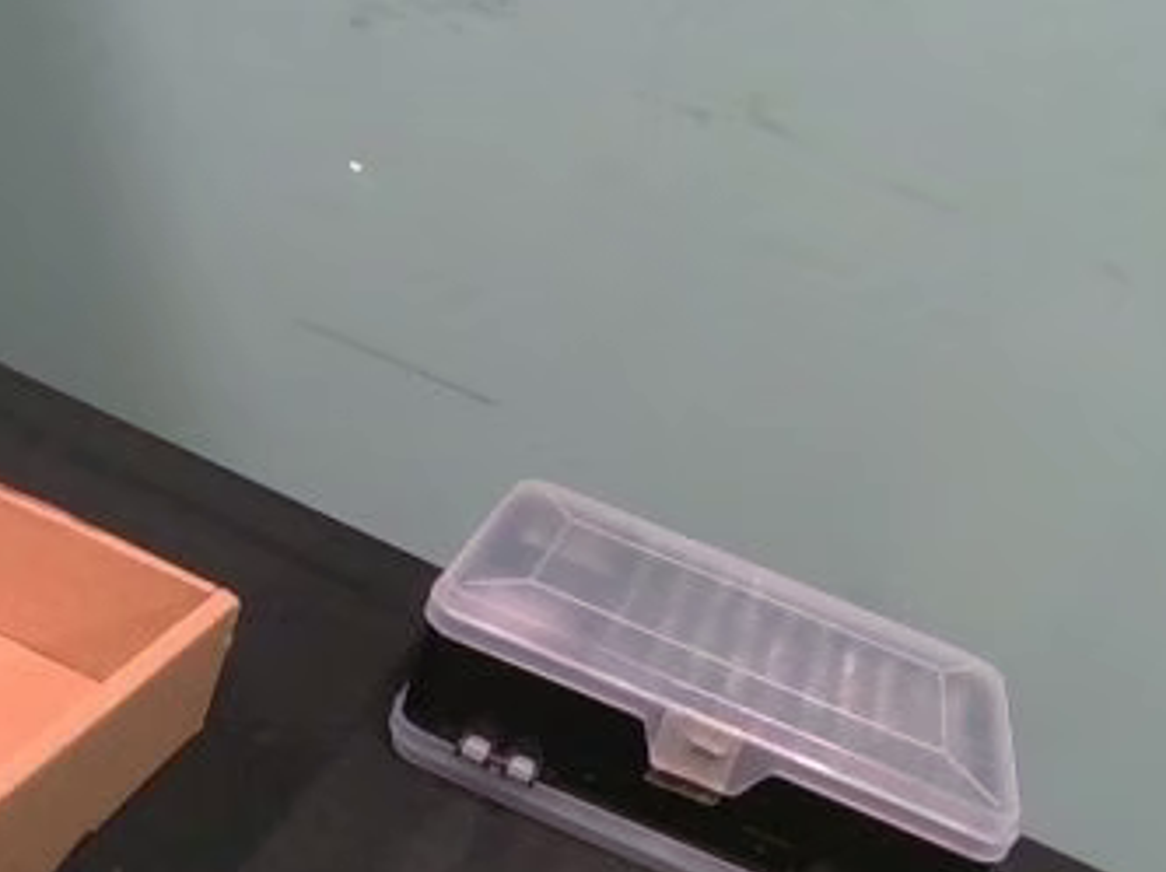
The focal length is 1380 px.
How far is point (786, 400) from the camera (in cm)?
67.5
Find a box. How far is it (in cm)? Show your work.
Position in the image: (779, 747)
Edges: (427, 601), (1009, 843)
Span in pixels = sqrt((1009 - 427)^2 + (843 - 601)^2) = 630 px
Actual span: about 15.1 cm
Distance from the camera = focal length * actual span / span in pixels = 1380 * 15.1 / 630 = 33.1 cm
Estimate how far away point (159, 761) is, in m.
0.33
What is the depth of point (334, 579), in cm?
42.9
